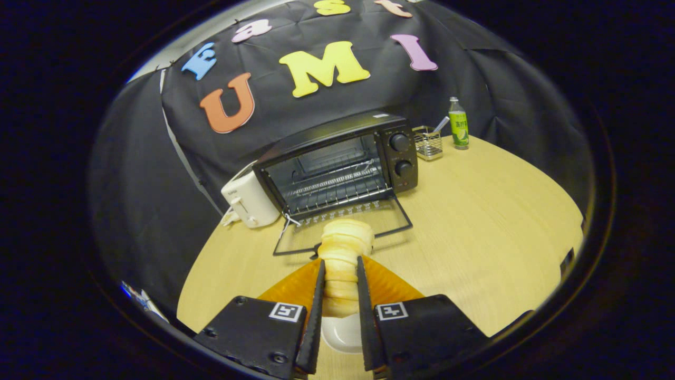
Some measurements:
Find the distance between the light wood-grain bench at <474, 211> and the camera. [cm] A rough figure will do.
=> Around 27 cm.
Does the pale ridged bread roll at <344, 253> fall at a range of less than 5 cm from the camera? Write 1 for yes and 0 for no.
=> 0
Is pixel <373, 270> nearer the camera than the white pop-up toaster at <248, 200> is? Write 1 for yes and 0 for no.
=> 1
Can you tell how far the green bottle at <459, 123> is from the camera? [cm] A rough figure will do.
=> Around 42 cm.
Determine whether pixel <416, 109> or pixel <479, 221> is closer to the camera.
=> Pixel <479, 221>.
Who's farther from the camera here, pixel <400, 98> or pixel <278, 144>?
=> Pixel <400, 98>.
Camera distance of pixel <292, 102>? [cm] A rough figure will do.
=> Around 60 cm.
